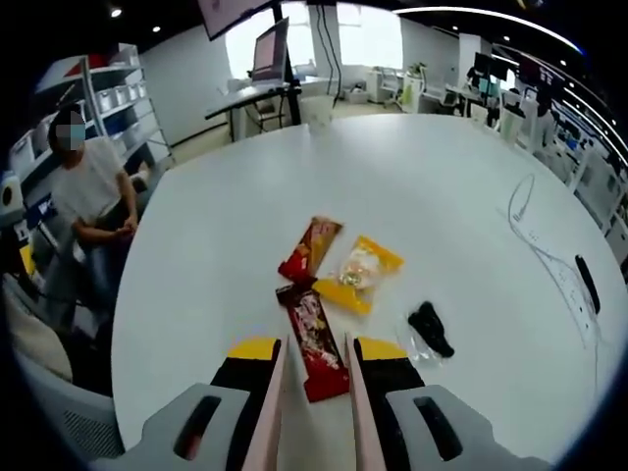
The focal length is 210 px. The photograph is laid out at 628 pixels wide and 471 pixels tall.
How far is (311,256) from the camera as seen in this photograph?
18.9 centimetres

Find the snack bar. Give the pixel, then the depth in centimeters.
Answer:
(314,340), 13.9 centimeters

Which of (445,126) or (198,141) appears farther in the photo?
(198,141)

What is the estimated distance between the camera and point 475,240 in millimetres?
194

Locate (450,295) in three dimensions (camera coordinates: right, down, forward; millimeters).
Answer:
(123, 48, 159)

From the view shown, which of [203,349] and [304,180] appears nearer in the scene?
[203,349]

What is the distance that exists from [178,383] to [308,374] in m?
0.124

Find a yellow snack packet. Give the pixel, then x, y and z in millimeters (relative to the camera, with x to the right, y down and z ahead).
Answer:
[361, 275], at (36, 26, 168)

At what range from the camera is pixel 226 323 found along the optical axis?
0.164 m

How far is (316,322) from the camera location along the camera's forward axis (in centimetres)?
14.8

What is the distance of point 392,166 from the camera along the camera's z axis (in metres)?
0.305

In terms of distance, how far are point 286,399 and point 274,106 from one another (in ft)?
11.529

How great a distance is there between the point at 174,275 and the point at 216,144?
3.308 meters

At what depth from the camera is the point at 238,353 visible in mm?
79

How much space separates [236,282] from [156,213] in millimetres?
260

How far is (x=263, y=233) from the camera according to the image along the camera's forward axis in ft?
0.760

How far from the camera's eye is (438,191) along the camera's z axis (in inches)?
10.08

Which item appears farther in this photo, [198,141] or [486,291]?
[198,141]

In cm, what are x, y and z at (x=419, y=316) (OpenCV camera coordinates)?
(8.3, 5.9, 14.7)
